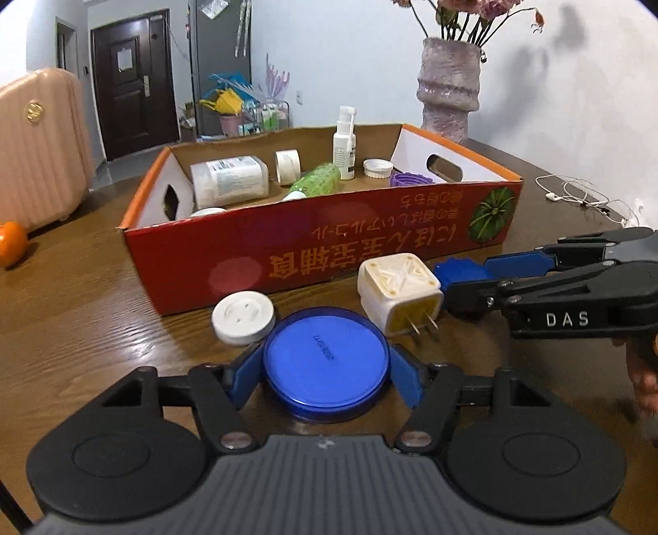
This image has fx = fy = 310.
Which would survive longer if the image were gradually cropped from the right: the white plug adapter or the small white lid at (243,317)?

The small white lid.

Turned a quarter turn clockwise, would the small white lid at (243,317) sit above the white plug adapter in the picture?

Yes.

